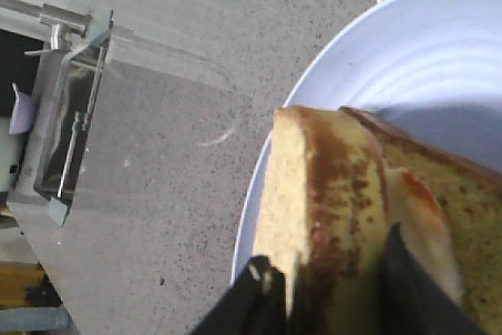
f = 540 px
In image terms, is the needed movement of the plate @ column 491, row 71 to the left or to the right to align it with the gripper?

left

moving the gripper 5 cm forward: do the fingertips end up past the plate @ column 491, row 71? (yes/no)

no

